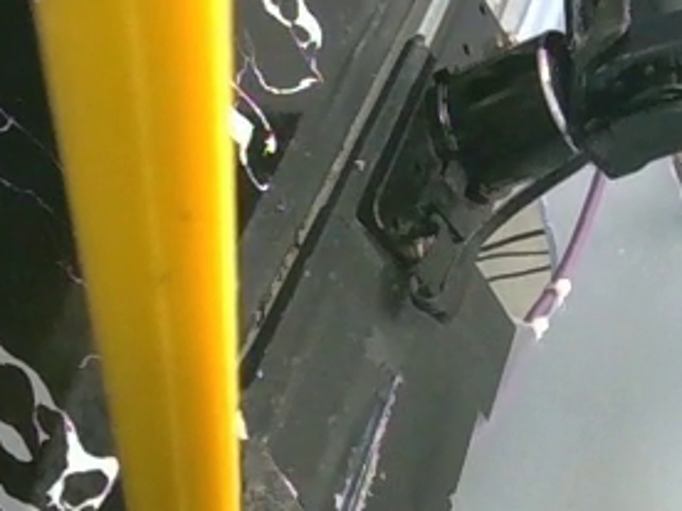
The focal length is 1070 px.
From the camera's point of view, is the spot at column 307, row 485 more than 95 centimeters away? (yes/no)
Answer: No.
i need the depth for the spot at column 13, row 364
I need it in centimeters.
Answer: 29.3 centimeters.
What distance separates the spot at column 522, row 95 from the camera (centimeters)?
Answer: 48.7 centimeters.
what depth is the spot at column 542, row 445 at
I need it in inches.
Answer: 20.9 inches.
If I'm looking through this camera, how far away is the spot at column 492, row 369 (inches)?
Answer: 20.0 inches.
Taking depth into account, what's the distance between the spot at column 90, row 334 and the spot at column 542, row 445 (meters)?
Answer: 0.283 meters.
